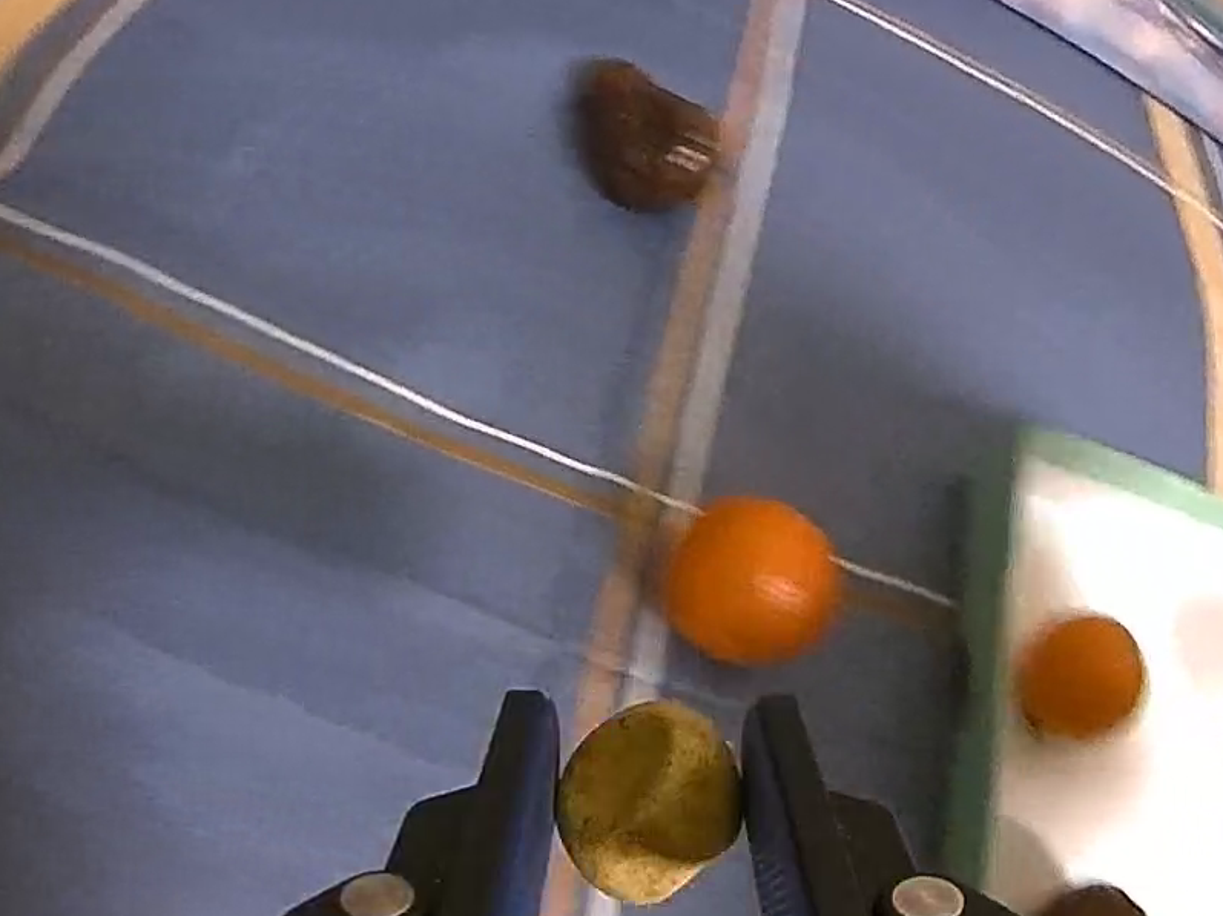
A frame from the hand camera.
the orange at pixel (755, 585) grip opening (centimetres):
3.5
estimated depth of the dark brown fruit at pixel (643, 141) (centimetres):
23.2
the orange at pixel (755, 585) distance to camera (centimetres):
18.5
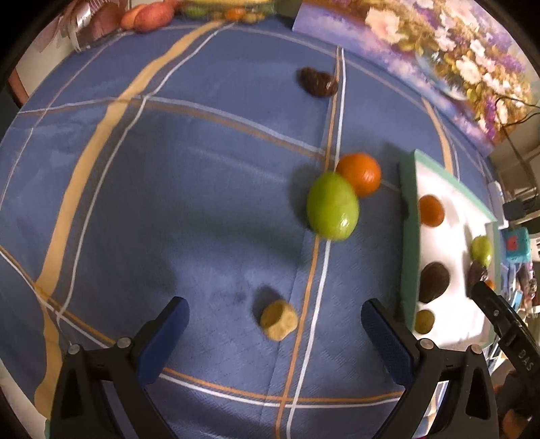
the green fruit at pixel (332, 202) grip opening (centimetres):
3.8
estimated depth of the green fruit at pixel (332, 202) (centimetres):
12.8
the dark brown fruit at pixel (435, 275) distance to camera (centimetres):
14.3
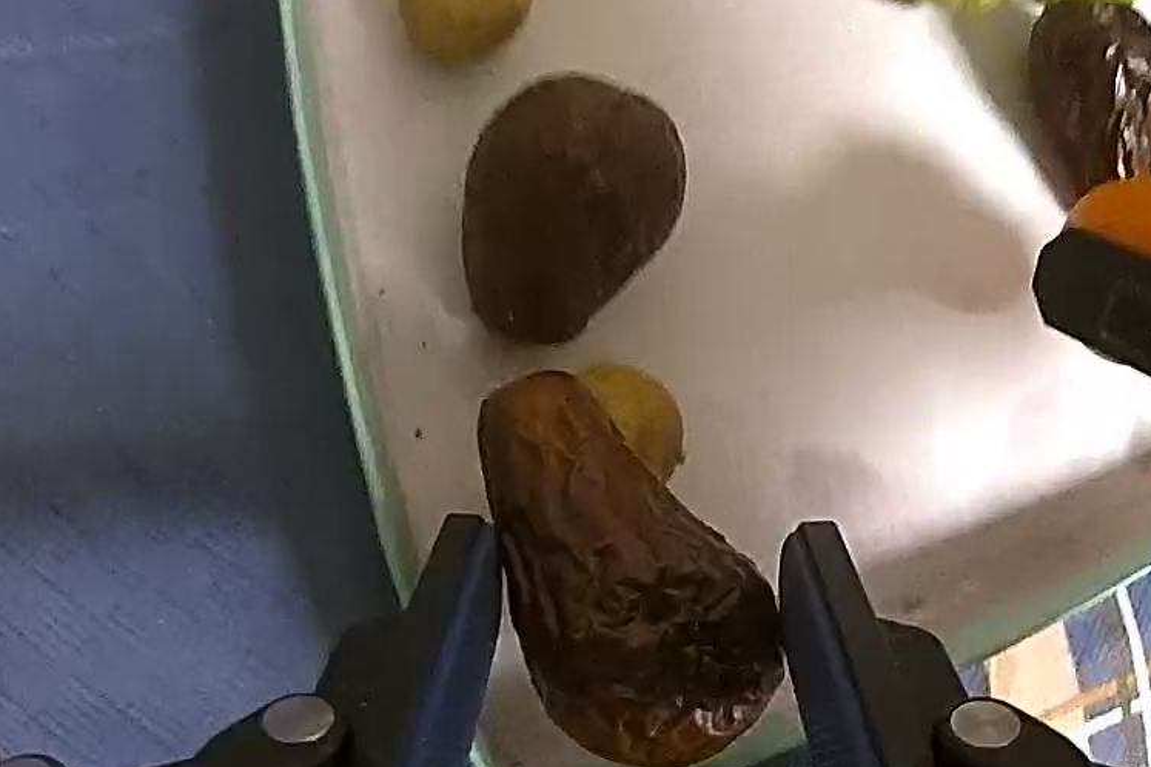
the wrinkled dark brown fruit at pixel (652, 636) grip opening (centimetres):
2.6
estimated depth of the wrinkled dark brown fruit at pixel (652, 636) (centimetres):
9.9
the yellow-green fruit at pixel (626, 387) distance to camera (centimetres):
14.0
